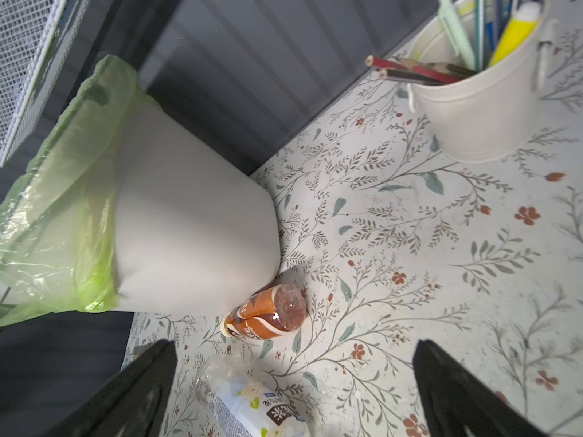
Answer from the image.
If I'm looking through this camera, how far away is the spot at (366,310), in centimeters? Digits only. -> 28.9
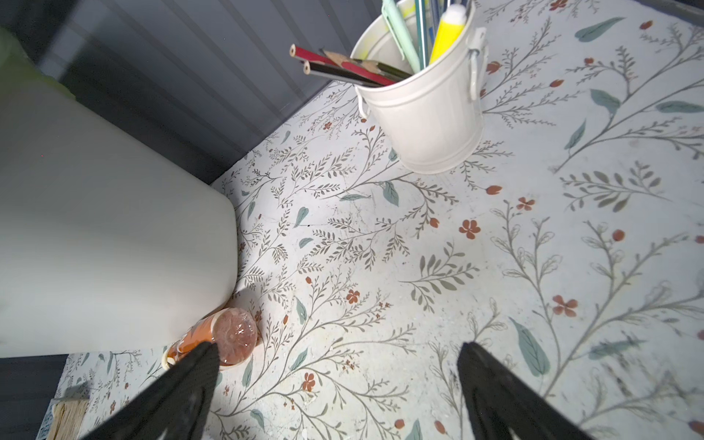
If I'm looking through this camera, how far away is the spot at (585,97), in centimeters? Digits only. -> 21.0
